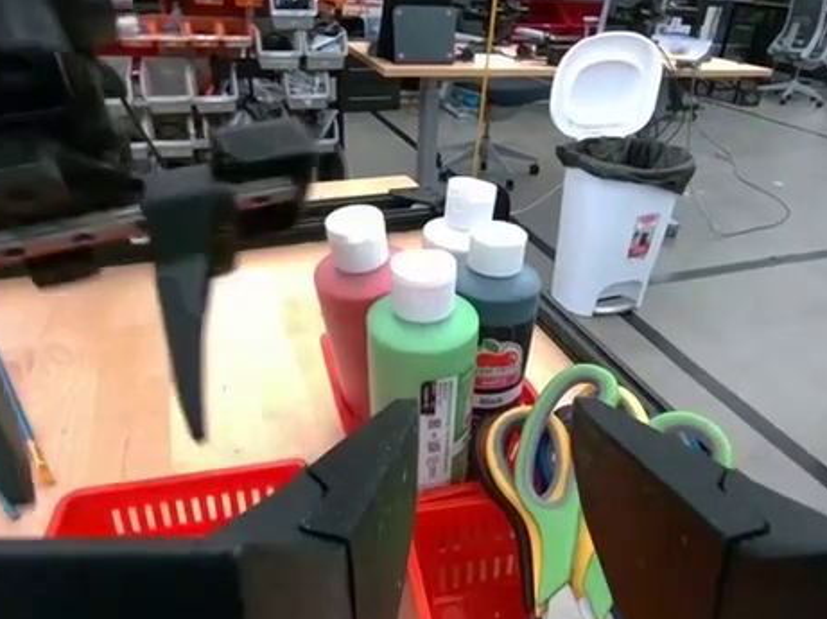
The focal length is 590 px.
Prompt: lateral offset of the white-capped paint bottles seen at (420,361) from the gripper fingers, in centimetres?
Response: left 1.7 cm

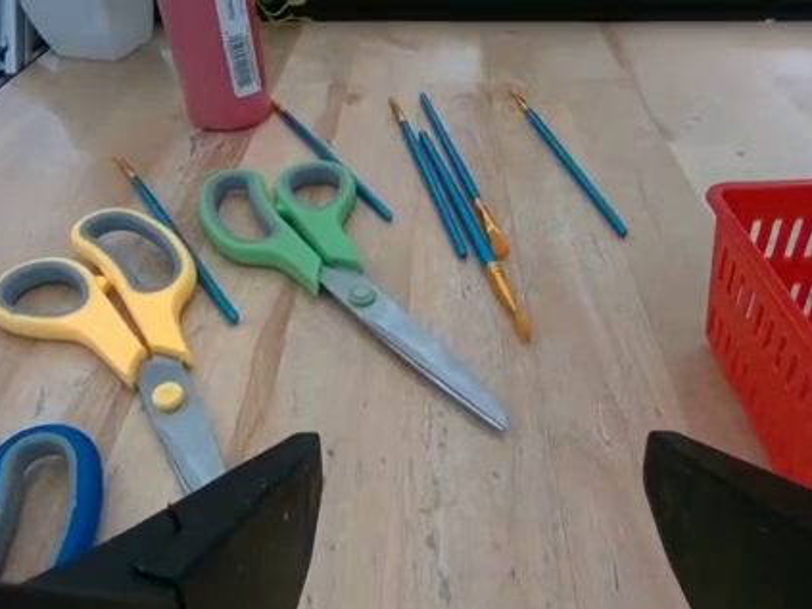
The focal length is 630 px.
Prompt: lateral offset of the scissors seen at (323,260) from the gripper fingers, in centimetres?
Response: left 5.1 cm

